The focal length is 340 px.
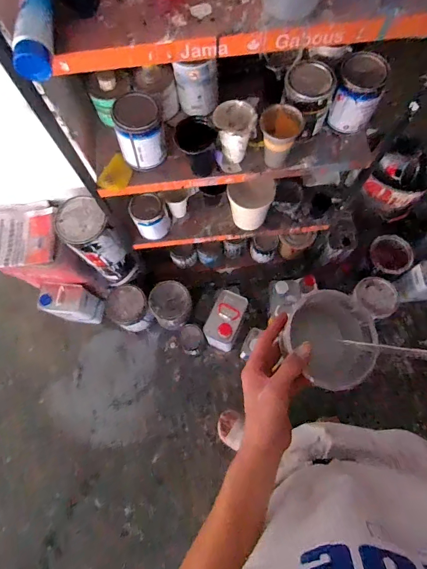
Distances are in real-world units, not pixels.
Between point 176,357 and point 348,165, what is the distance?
965 mm

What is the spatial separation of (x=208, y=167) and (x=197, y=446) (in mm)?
1072

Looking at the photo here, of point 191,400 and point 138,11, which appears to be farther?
point 191,400

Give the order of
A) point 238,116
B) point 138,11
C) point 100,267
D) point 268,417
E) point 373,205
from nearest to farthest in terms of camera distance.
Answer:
1. point 268,417
2. point 138,11
3. point 238,116
4. point 100,267
5. point 373,205

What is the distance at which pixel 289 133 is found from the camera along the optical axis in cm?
73.7

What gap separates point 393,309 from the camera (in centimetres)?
123.2

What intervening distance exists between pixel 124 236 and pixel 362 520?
0.99 meters

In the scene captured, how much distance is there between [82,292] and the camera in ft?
4.13

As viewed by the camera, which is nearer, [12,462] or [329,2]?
[329,2]

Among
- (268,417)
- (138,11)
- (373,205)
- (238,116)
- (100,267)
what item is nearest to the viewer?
(268,417)

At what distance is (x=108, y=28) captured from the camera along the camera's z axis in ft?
1.64

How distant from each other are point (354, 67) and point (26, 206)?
0.97 meters

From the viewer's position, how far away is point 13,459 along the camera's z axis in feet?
4.48

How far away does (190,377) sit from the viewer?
4.678ft

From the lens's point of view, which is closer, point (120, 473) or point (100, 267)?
point (100, 267)

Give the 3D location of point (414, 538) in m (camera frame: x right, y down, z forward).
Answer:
(0.166, 0.209, 0.282)

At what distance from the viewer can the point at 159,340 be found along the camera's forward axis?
4.746ft

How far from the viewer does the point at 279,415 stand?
0.38m

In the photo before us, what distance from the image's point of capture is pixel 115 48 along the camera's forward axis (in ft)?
1.60

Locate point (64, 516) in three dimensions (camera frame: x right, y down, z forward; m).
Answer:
(-0.564, 0.879, 1.302)

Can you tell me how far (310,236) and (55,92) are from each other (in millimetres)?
950

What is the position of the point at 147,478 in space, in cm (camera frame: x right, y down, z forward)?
(-25.8, 76.6, 135.2)

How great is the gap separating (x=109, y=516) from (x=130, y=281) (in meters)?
0.90
